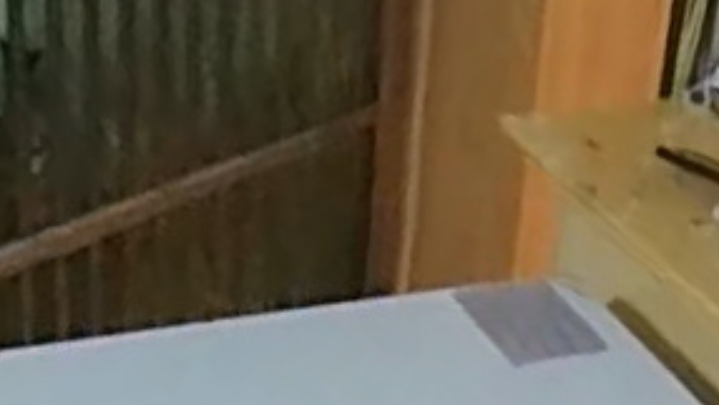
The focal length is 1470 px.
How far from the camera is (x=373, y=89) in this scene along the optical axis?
2.919 metres

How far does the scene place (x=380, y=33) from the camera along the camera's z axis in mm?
2902

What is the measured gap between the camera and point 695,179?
1525 mm

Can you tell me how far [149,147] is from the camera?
8.344 feet

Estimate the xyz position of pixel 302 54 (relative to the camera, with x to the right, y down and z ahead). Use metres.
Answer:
(-0.104, -0.274, 2.738)

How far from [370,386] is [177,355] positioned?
0.159m

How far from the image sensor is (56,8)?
227.1cm

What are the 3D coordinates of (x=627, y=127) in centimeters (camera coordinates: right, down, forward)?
(29.0, -8.1, 157.7)

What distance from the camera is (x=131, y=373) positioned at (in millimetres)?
1192

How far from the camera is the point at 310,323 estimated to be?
1.251 meters

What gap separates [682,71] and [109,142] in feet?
3.490

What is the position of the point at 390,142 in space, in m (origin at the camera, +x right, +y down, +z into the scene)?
(0.063, -0.121, 2.966)

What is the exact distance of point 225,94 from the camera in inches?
104.03

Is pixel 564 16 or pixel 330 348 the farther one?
pixel 564 16

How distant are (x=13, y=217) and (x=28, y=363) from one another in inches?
48.32

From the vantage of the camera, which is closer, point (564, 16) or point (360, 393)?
point (360, 393)

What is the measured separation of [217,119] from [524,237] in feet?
1.915

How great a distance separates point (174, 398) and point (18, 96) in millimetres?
1193

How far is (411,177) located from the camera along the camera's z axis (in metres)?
2.997

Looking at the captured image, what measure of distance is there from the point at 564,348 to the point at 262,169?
4.696 ft
